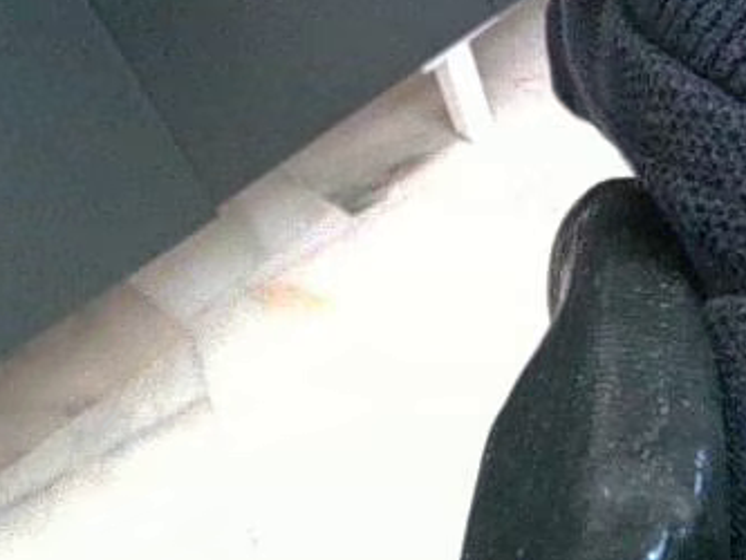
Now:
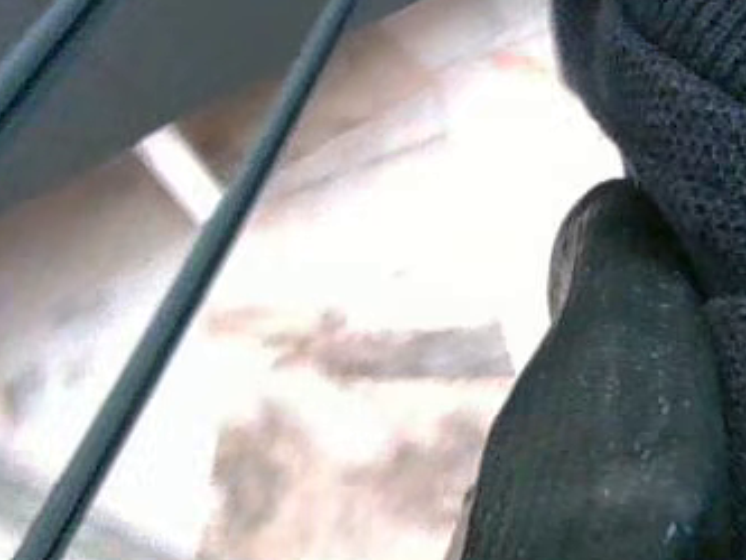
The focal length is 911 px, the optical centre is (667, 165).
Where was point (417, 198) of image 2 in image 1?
[174, 486]
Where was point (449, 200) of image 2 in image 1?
[213, 482]
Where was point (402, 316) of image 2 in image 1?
out of view
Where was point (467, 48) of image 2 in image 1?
[226, 284]
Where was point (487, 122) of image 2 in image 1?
[254, 375]
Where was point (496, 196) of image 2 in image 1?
[270, 466]
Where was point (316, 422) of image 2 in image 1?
out of view
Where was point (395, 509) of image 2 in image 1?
out of view
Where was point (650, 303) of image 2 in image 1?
on the gripper
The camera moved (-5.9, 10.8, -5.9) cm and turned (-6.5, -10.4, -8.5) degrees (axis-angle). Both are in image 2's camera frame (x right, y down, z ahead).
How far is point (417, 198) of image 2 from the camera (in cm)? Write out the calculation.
Same point in image 1: (174, 486)
Lens distortion: small
With the camera's turn undone = (174, 486) rotated by (6.5, 10.4, 8.5) degrees = (351, 298)
Shift in y = 298 - 198 = 100 px
Pixels from centre = 298 - 165 = 133 px
Depth = (focal length × move down - pixels from centre × move ahead) / shift = (911 × 10.8 - 133 × (-5.9)) / 100 = (9838.8 - (-784.7)) / 100 = 10623.5 / 100 = 106.2 cm
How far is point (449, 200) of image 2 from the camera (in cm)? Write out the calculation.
Same point in image 1: (213, 482)
Lens distortion: small
With the camera's turn undone = (213, 482) rotated by (6.5, 10.4, 8.5) degrees = (383, 301)
Shift in y = 301 - 200 = 101 px
Pixels from centre = 301 - 165 = 136 px
Depth = (focal length × move down - pixels from centre × move ahead) / shift = (911 × 10.8 - 136 × (-5.9)) / 101 = (9838.8 - (-802.4)) / 101 = 10641.2 / 101 = 105.4 cm
